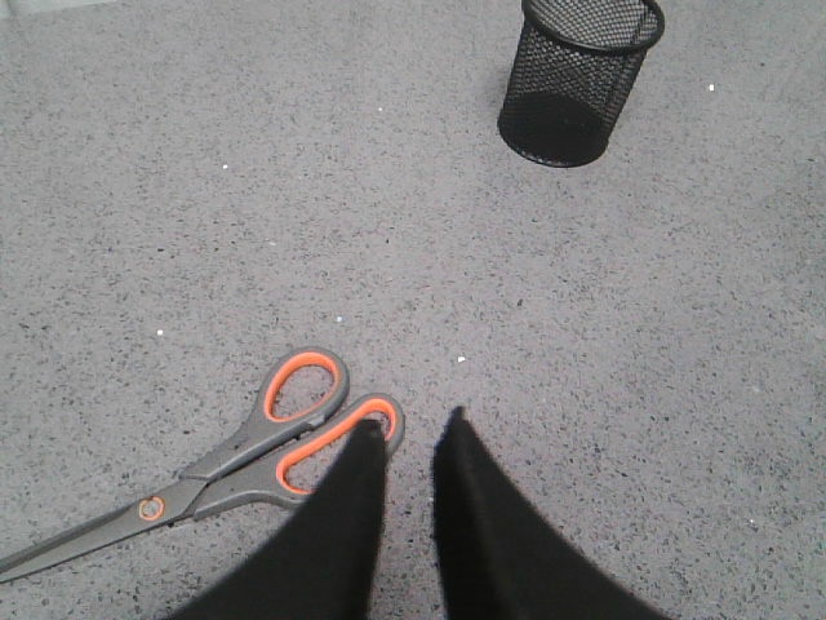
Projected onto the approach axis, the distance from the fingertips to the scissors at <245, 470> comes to 15.0 cm.
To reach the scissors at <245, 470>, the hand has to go left.
